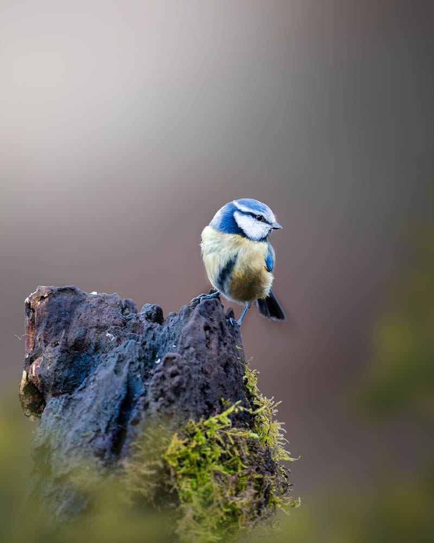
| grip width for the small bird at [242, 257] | 5 cm. |
